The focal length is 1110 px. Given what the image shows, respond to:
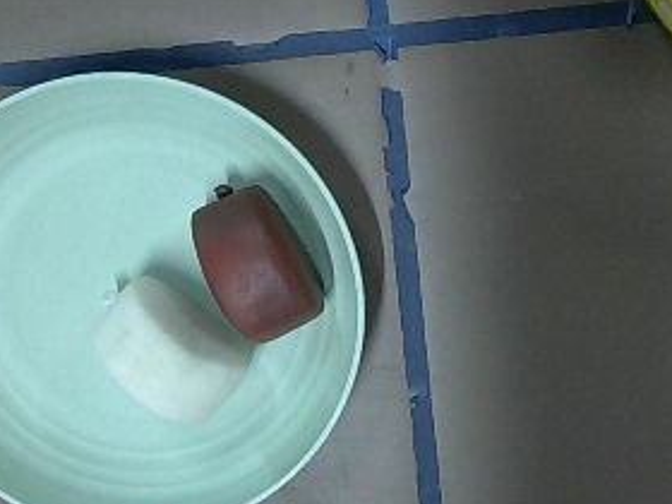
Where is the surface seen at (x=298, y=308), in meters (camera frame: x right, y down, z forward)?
(-0.015, 0.022, 0.456)

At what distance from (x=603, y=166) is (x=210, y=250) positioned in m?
0.170

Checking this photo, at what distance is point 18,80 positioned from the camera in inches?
19.09

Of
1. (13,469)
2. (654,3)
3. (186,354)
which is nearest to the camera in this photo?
(654,3)

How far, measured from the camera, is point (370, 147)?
18.81 inches

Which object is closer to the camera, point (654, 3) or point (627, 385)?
point (654, 3)

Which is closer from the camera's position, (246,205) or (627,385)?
(246,205)

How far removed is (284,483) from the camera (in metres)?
0.485

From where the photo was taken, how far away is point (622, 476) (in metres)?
0.502

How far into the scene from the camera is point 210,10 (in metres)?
0.470

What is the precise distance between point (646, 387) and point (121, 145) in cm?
25.3

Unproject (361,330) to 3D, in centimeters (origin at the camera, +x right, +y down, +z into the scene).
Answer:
(1.1, 3.2, 46.7)

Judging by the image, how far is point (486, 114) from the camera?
0.470 m

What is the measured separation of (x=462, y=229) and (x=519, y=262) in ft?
0.096

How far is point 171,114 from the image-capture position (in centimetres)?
47.3

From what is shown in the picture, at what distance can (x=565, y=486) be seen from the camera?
0.505m

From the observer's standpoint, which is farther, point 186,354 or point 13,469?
point 13,469

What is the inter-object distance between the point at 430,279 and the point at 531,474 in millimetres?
100

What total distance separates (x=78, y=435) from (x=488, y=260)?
0.650ft

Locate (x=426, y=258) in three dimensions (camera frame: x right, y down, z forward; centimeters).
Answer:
(3.9, 0.3, 48.7)

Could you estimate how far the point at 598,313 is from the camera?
1.593ft

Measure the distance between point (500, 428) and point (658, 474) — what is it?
0.074 metres

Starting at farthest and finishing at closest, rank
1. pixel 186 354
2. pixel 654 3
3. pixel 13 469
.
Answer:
pixel 13 469
pixel 186 354
pixel 654 3
